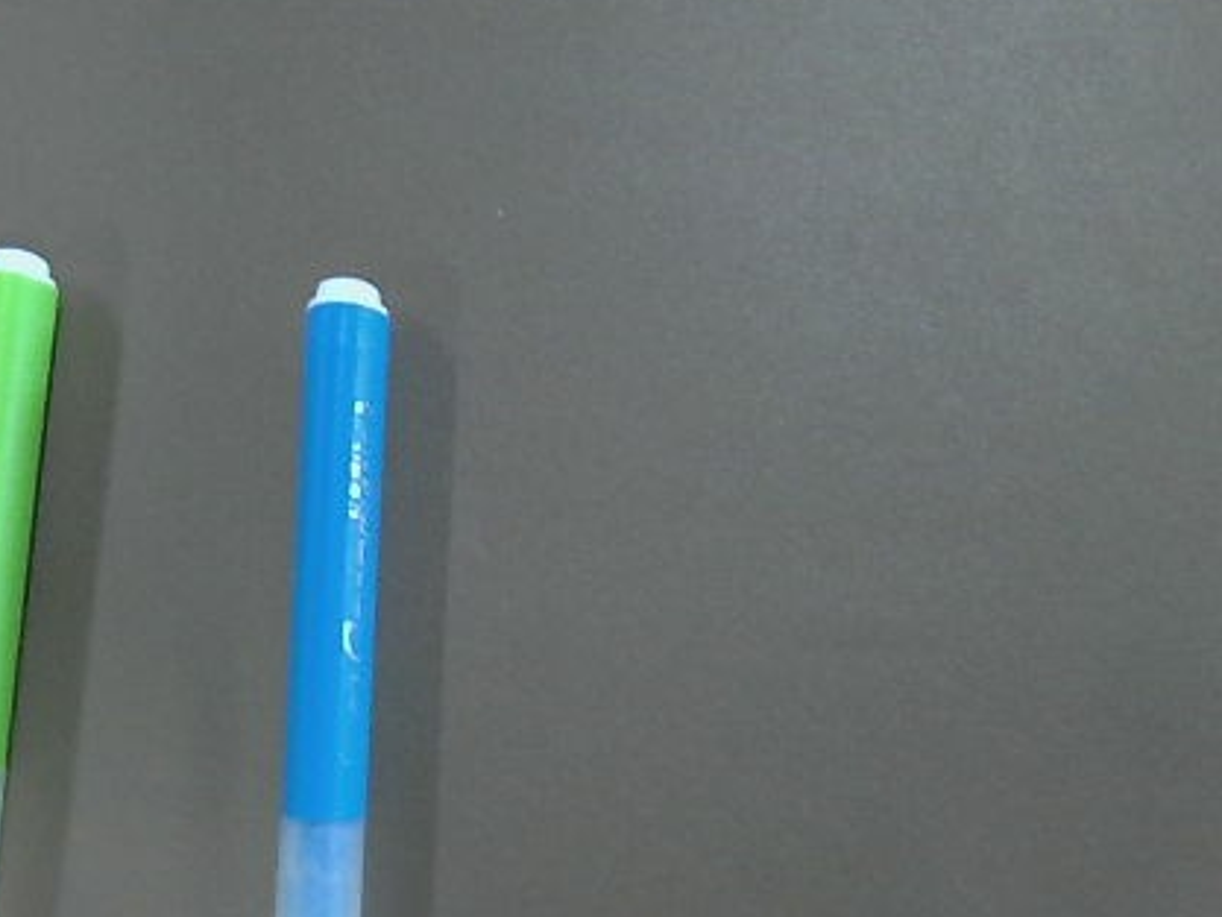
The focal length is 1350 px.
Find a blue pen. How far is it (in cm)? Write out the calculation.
Location: (347, 320)
Edges: (292, 652), (374, 656)
Span in pixels = sqrt((374 - 292)^2 + (656 - 652)^2) = 82 px
Actual span ≈ 1.5 cm
Distance = focal length * actual span / span in pixels = 1350 * 1.5 / 82 = 24.7 cm
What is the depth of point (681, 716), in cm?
24.2
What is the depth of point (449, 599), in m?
0.250
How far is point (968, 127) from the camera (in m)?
0.247
